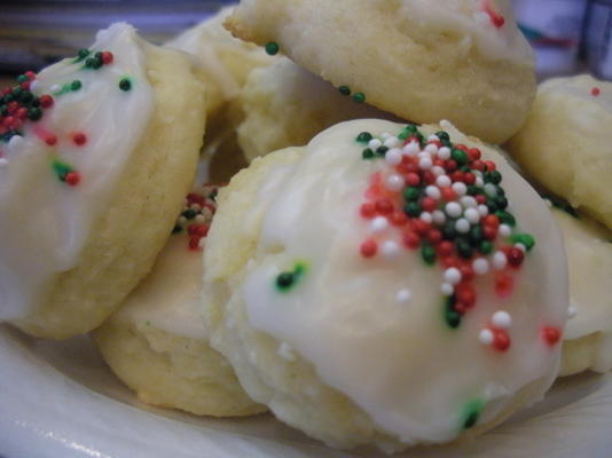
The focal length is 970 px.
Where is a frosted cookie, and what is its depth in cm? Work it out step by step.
Position in the image: (386, 285)
Edge pixels: (208, 254), (565, 316)
Apparent size = √((565 − 208)² + (316 − 254)²) = 362 px
Real size ≈ 4.6 cm
Depth = focal length × real size ÷ apparent size = 970 × 4.6 ÷ 362 = 12.3 cm
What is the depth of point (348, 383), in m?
0.118
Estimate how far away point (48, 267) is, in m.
0.137
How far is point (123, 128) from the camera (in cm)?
14.0
